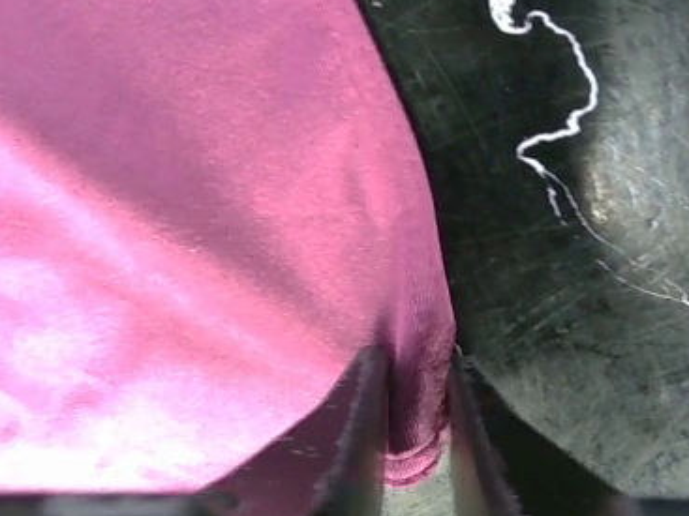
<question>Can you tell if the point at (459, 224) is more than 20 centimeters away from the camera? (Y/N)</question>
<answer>N.</answer>
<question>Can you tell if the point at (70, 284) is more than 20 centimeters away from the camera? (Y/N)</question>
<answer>N.</answer>
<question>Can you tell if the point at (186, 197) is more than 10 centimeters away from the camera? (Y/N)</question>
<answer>Y.</answer>
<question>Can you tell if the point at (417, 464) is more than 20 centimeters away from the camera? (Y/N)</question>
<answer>N.</answer>
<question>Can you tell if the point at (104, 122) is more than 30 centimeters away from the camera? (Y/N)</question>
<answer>N.</answer>
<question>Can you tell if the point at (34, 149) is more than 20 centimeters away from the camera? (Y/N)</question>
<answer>N.</answer>
